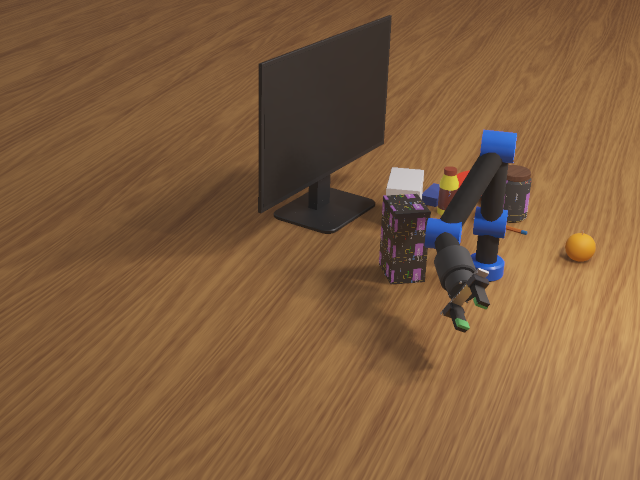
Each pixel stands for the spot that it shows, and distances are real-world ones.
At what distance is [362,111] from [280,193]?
35.4 cm

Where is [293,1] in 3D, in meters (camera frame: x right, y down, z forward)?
(-0.115, -1.039, 4.356)

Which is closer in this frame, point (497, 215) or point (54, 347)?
point (54, 347)

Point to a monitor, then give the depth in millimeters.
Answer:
(321, 124), 2251 millimeters

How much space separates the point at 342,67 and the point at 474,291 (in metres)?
0.730

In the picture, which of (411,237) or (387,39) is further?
(387,39)

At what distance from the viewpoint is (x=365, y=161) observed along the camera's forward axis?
8.778 ft

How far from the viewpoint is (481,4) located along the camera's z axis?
4.413 meters

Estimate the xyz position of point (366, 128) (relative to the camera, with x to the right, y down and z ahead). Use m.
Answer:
(0.113, -0.272, 2.438)

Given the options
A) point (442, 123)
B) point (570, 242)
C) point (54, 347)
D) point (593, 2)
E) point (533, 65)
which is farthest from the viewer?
point (593, 2)

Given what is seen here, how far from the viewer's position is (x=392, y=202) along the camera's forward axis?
2037 millimetres

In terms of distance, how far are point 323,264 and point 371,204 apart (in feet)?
1.054

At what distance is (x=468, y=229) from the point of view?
2.310 m

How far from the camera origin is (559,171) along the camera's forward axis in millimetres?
2652

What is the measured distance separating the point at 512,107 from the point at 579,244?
1.069 m

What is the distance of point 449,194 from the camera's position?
234.7 centimetres

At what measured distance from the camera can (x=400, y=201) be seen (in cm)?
204.3

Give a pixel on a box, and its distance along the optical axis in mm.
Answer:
(403, 238), 2016 mm

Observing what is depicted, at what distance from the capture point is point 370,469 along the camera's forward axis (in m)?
1.526
